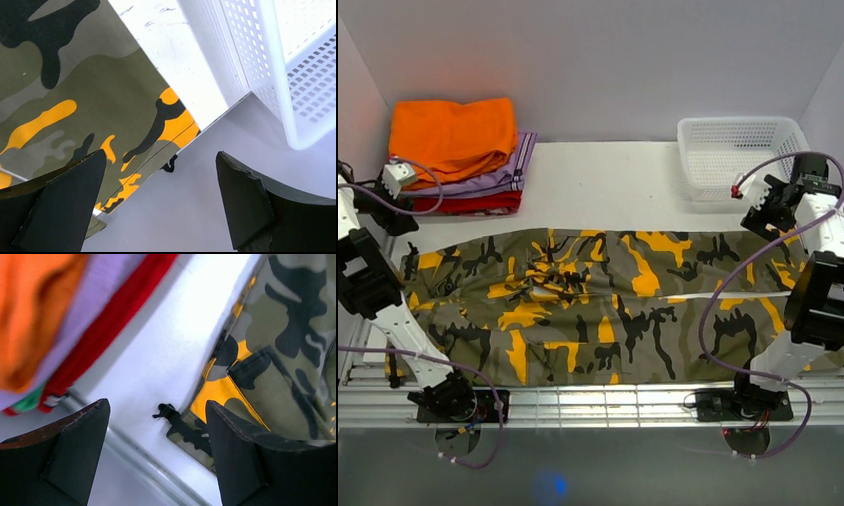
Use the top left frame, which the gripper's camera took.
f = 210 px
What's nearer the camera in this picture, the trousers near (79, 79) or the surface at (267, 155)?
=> The trousers near (79, 79), I think.
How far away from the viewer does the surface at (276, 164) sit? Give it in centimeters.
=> The depth is 27.0 centimeters.
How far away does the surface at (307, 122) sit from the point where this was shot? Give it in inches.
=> I'd estimate 10.0 inches.
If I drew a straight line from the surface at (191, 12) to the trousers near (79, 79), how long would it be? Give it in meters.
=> Somewhere around 0.138 meters.
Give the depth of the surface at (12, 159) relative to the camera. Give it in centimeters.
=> Somewhere near 21.7 centimeters.
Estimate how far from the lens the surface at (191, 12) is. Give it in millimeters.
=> It's about 219 millimeters away.
